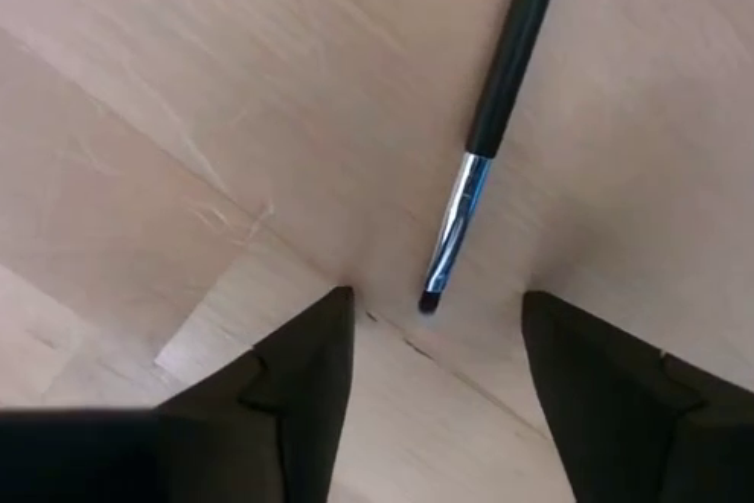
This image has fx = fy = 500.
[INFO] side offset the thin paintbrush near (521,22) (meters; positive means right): +0.011
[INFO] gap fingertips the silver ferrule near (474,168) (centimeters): 3.2
